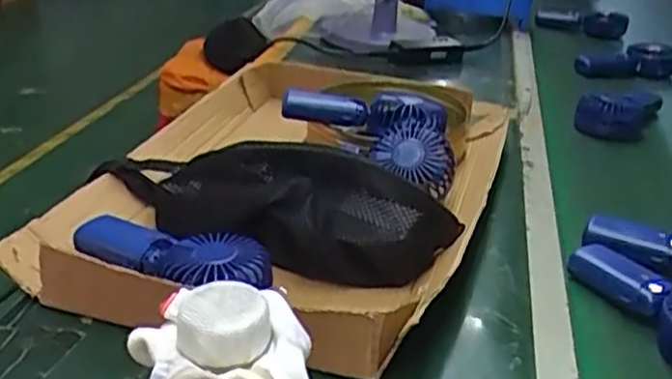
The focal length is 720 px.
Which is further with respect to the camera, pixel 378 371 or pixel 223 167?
pixel 223 167

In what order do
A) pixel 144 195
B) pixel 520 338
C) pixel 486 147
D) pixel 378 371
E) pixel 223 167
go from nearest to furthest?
pixel 378 371 < pixel 520 338 < pixel 223 167 < pixel 144 195 < pixel 486 147

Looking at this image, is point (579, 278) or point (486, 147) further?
point (486, 147)

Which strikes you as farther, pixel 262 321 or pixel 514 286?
pixel 514 286

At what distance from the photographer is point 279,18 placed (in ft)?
4.24

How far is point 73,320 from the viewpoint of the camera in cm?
54.1

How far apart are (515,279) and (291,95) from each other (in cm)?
29.1

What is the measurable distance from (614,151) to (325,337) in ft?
1.96

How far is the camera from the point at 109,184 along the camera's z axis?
2.227 ft

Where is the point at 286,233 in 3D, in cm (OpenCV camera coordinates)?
(-4.0, 3.5, 57.6)

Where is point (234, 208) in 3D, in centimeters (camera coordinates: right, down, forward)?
(-8.7, 1.6, 61.2)

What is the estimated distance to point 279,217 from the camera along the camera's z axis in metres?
0.57

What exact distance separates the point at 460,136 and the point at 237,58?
0.62 metres

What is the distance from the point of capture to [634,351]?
23.83 inches

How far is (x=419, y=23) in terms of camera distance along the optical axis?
1140 millimetres

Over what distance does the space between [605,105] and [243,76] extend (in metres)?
0.51

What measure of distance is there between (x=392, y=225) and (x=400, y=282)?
2.12 inches

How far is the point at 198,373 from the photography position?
1.035 feet

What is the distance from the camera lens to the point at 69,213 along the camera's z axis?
2.099 ft

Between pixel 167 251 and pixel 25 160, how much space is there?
5.435 feet

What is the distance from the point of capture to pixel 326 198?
0.60m

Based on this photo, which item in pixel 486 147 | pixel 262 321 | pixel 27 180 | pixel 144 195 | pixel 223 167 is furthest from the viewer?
pixel 27 180

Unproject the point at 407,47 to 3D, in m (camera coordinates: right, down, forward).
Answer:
(0.108, -0.213, 1.076)
